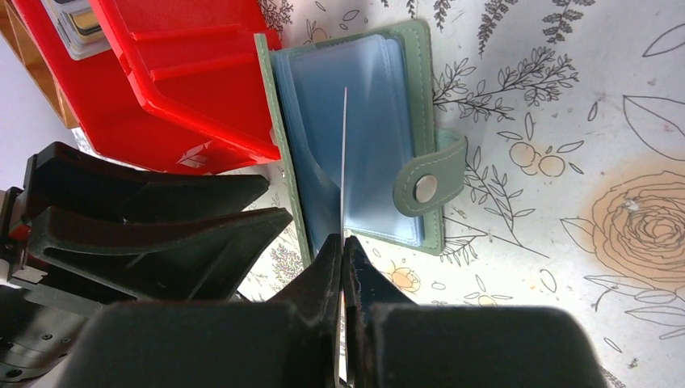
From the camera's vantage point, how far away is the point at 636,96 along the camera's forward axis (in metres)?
0.101

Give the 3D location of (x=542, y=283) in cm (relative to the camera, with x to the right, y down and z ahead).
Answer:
(8.2, 3.5, 14.4)

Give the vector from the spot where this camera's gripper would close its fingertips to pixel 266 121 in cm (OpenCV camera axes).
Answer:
(-3.8, -5.6, 2.1)

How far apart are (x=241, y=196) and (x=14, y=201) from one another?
0.374ft

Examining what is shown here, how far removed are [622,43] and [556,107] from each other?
2.3 centimetres

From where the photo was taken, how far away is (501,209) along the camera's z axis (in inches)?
5.61

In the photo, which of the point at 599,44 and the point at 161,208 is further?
the point at 161,208

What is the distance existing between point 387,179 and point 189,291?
0.125 metres

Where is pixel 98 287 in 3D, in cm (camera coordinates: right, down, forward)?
(-11.9, 4.3, 16.6)

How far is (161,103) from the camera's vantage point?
0.439ft

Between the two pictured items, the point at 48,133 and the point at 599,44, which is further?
the point at 48,133

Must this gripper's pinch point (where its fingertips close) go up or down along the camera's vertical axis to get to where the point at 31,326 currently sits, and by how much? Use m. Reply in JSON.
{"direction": "down", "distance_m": 0.043}

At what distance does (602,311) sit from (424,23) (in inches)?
5.09

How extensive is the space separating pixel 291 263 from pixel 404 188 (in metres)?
0.175

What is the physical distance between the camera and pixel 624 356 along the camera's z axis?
134 mm

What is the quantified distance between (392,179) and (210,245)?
0.353 feet

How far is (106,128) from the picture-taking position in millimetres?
275

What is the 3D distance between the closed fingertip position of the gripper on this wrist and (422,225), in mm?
42

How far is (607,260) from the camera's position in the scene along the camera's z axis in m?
0.124

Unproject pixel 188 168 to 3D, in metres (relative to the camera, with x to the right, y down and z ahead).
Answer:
(-0.109, -0.021, 0.242)

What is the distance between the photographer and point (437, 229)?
16.4 cm

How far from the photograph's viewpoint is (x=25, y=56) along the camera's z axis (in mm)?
377

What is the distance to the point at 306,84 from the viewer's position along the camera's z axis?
0.494 ft

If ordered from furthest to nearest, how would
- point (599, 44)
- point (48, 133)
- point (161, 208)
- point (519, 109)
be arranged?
point (48, 133) > point (161, 208) > point (519, 109) > point (599, 44)

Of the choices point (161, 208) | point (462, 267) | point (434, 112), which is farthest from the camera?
point (161, 208)

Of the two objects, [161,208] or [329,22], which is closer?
[329,22]

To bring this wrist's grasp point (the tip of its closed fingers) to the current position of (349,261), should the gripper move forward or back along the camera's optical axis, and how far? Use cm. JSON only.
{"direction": "back", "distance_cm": 3.9}
